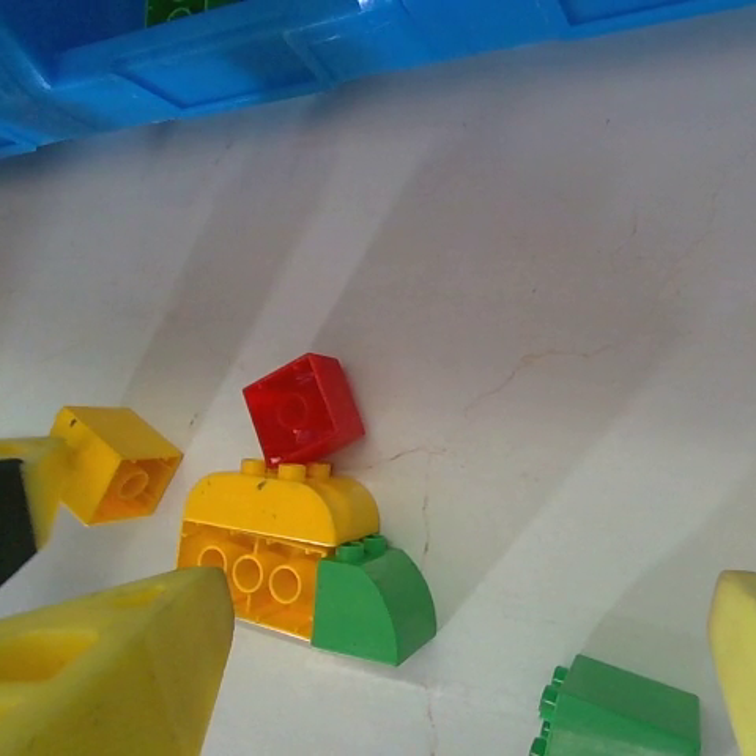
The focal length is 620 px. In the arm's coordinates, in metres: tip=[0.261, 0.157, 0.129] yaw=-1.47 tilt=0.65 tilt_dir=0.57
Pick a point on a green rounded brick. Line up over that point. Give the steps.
Green rounded brick: at (375, 599)
Spot straight below the gripper: (585, 515)
Offset right in the picture ~ -0.061 m
Offset up in the picture ~ -0.025 m
Picture right, in the arm's axes = (cos(yaw), sin(yaw)) = (cos(-1.47), sin(-1.47)) = (0.101, -0.995)
Picture up, in the arm's axes = (-sin(yaw), cos(yaw)) = (0.995, 0.101)
Move = offset right * picture right + offset up * picture up = -0.061 * (0.101, -0.995) + (-0.025) * (0.995, 0.101) = (-0.031, 0.058) m
Target = tip + move = (0.261, 0.157) + (-0.031, 0.058) = (0.230, 0.215) m
Length of the move = sqrt((-0.031)**2 + 0.058**2) = 0.066 m
Lined up already (within 0.02 m)? 0.066 >= 0.02, so no
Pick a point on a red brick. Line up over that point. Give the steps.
Red brick: at (304, 405)
Spot straight below the gripper: (585, 515)
Offset right in the picture ~ -0.094 m
Offset up in the picture ~ 0.036 m
Picture right, in the arm's axes = (cos(yaw), sin(yaw)) = (cos(-1.47), sin(-1.47)) = (0.101, -0.995)
Picture up, in the arm's axes = (-sin(yaw), cos(yaw)) = (0.995, 0.101)
Move = offset right * picture right + offset up * picture up = -0.094 * (0.101, -0.995) + 0.036 * (0.995, 0.101) = (0.026, 0.097) m
Target = tip + move = (0.261, 0.157) + (0.026, 0.097) = (0.287, 0.254) m
Length of the move = sqrt(0.026**2 + 0.097**2) = 0.100 m
Lined up already (within 0.02 m)? 0.100 >= 0.02, so no
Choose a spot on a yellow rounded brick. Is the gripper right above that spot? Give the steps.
Yellow rounded brick: at (277, 526)
Spot straight below the gripper: (585, 515)
Offset right in the picture ~ -0.097 m
Offset up in the picture ~ -0.005 m
Picture right, in the arm's axes = (cos(yaw), sin(yaw)) = (cos(-1.47), sin(-1.47)) = (0.101, -0.995)
Picture up, in the arm's axes = (-sin(yaw), cos(yaw)) = (0.995, 0.101)
Move = offset right * picture right + offset up * picture up = -0.097 * (0.101, -0.995) + (-0.005) * (0.995, 0.101) = (-0.015, 0.096) m
Target = tip + move = (0.261, 0.157) + (-0.015, 0.096) = (0.246, 0.253) m
Length of the move = sqrt((-0.015)**2 + 0.096**2) = 0.097 m
Lined up (within 0.02 m)? 0.097 >= 0.02, so no
